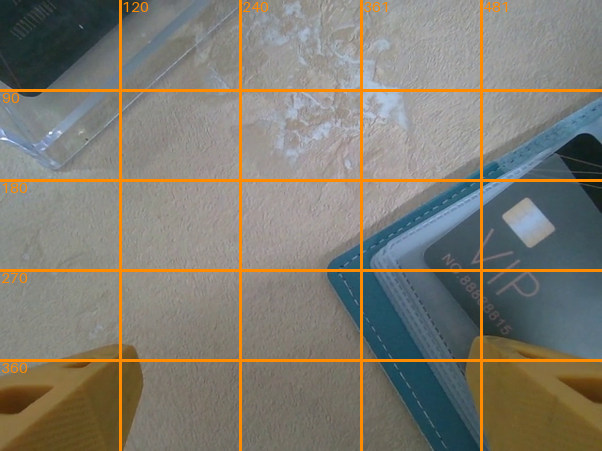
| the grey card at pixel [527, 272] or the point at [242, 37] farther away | point at [242, 37] |
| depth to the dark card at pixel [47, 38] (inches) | 4.2 |
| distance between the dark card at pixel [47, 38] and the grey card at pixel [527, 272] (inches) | 5.9 |
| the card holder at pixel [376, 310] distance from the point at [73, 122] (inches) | 4.5 |
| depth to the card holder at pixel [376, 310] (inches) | 4.1 |
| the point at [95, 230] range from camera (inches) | 4.7 |
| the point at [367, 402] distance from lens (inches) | 4.2 |
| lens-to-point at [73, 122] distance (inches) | 4.8 |
